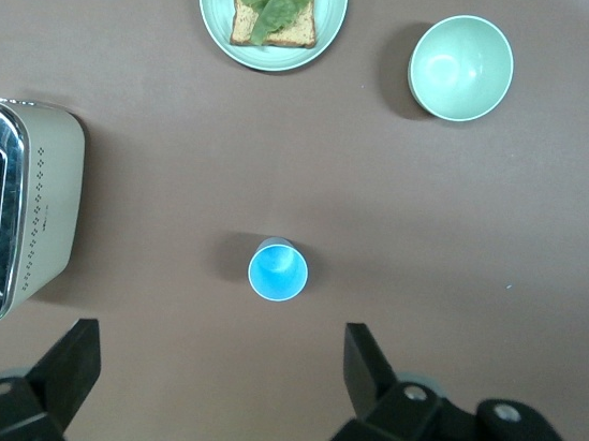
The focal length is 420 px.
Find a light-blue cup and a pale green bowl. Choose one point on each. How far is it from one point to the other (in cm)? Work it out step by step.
Light-blue cup: at (278, 269), depth ≈ 61.0 cm
Pale green bowl: at (461, 60), depth ≈ 57.7 cm
Gap in the image plane ≈ 39.2 cm
Depth gap = 61.0 - 57.7 = 3.3 cm
Straight-line distance = √(gap in the image plane² + depth gap²) = √(39.2² + 3.3²) = 39.3 cm
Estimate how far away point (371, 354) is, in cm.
12.6
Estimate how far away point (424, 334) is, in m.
0.645
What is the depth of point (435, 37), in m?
0.558
